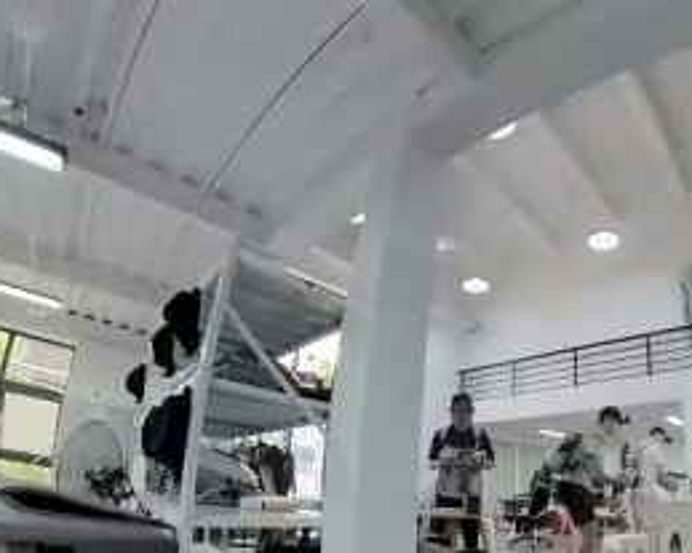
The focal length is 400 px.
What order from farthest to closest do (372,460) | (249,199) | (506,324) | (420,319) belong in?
1. (506,324)
2. (249,199)
3. (420,319)
4. (372,460)

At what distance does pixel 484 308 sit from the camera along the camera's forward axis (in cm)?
810.5

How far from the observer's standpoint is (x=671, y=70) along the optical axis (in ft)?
12.948

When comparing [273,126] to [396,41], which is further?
[273,126]

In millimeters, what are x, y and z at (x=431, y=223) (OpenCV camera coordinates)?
(345, -232, 1751)

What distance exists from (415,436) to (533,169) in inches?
220.54

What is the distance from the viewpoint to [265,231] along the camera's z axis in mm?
3156

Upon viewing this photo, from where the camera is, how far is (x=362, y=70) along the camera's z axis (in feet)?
6.493

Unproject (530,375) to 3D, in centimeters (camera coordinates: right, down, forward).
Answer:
(321.5, 171.4, 662.3)

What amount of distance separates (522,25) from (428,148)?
65.7 centimetres

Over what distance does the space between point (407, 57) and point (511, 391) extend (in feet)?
21.210

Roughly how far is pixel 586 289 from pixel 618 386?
6.520 ft

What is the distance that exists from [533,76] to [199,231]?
2726mm

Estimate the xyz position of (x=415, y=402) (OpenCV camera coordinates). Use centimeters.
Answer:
(22.5, 43.8, 140.0)

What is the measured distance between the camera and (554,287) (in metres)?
6.985

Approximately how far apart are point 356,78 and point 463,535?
8.212 ft

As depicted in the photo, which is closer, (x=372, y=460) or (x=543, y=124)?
(x=372, y=460)

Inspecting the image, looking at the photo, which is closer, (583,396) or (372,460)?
(372,460)

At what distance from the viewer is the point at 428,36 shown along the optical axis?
1.519m

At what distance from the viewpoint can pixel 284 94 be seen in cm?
219.9

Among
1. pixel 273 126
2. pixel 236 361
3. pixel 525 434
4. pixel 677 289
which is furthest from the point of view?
pixel 525 434

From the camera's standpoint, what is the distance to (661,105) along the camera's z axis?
4.387 meters

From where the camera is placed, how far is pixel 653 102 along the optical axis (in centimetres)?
442.7
